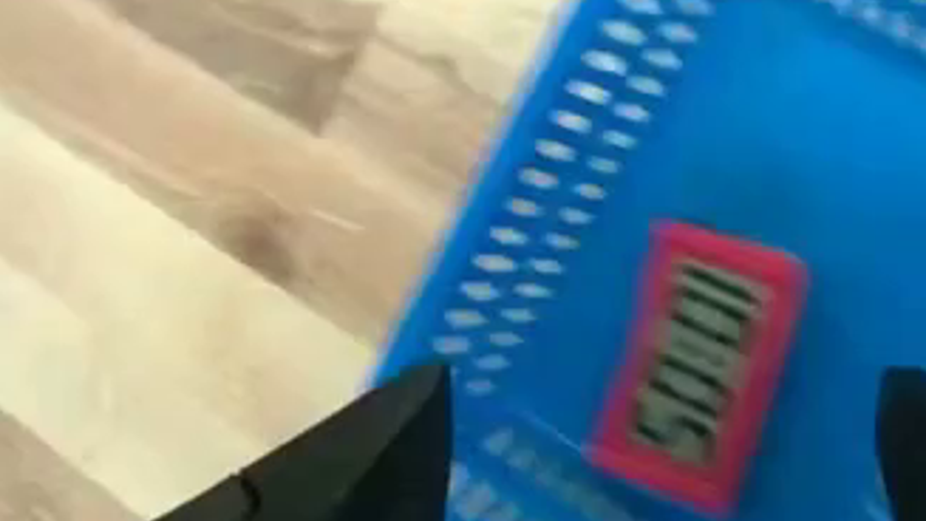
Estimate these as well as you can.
Question: Sideways, where's the blue tray at [918, 242] compared to the fingertips? Tell me briefly.
Answer: Laterally, the blue tray at [918, 242] lies away from the gripper tips by 2.6 inches right.

